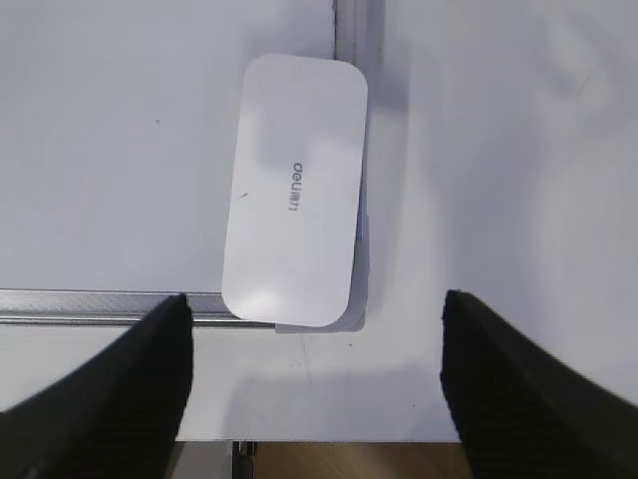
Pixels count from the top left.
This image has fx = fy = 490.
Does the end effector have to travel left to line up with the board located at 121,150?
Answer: yep
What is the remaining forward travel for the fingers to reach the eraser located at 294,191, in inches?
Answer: roughly 4.7 in
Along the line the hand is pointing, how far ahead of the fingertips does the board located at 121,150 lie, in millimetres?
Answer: roughly 157 mm
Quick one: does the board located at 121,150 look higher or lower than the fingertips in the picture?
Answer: higher
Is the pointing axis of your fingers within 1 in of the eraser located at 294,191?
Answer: yep
